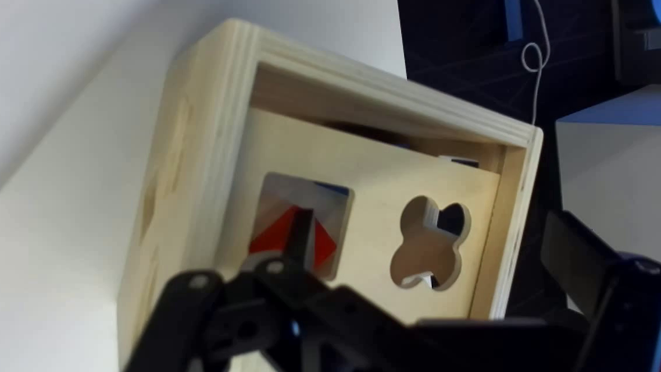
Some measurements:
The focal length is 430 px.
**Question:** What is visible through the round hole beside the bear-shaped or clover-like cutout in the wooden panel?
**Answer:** The hole beside that cutout is not round; it is roughly square with rounded corners.

**Question:** Please report the distance between the lens and the spot at pixel (371, 218).
**Answer:** about 16.7cm

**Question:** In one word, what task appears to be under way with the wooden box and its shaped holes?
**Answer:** Sorting

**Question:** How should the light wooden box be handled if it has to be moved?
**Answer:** Grip it firmly by its walls.

**Question:** how far apart the spot at pixel (371, 218) and the spot at pixel (635, 170)
**Answer:** about 135.9cm

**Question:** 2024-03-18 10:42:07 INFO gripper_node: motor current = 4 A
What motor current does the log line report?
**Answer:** The log line reports a motor current of 4 A.

